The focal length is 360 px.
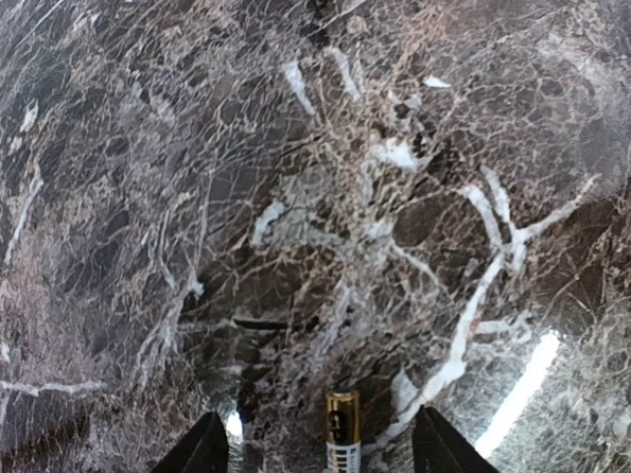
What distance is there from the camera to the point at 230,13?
0.406ft

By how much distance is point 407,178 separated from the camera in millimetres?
111

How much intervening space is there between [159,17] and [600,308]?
208mm

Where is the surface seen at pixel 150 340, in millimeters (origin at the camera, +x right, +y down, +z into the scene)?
(-56, 36, 112)

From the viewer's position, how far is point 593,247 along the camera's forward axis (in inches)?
4.03

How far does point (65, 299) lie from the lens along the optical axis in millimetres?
116

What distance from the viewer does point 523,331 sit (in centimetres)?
10.2

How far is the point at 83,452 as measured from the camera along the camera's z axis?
0.358 ft

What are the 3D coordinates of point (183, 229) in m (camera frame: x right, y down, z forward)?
(-0.043, -0.002, 0.115)

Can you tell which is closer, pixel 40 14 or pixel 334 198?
pixel 334 198

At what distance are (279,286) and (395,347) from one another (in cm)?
4.0

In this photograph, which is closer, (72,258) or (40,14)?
(72,258)

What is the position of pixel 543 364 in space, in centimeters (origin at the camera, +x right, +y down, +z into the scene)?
(7.6, 4.3, 10.0)

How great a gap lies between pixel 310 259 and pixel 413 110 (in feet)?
0.194

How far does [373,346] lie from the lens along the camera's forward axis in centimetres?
10.6

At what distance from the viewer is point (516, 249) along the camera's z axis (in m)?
0.105

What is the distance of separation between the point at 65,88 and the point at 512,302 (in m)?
0.198

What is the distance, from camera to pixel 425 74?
11.4 cm

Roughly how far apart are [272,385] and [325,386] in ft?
0.054

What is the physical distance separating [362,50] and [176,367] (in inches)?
4.98
